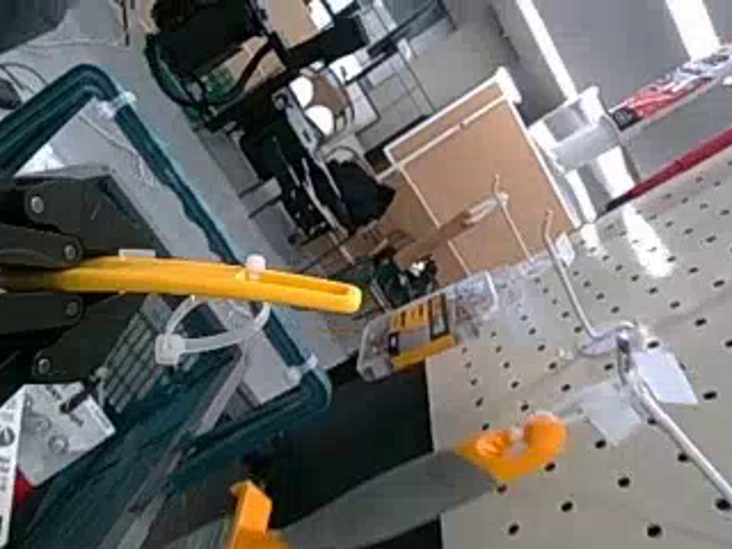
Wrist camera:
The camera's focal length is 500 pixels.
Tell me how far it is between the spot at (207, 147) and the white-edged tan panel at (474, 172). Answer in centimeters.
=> 201
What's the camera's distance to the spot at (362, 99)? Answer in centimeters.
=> 534
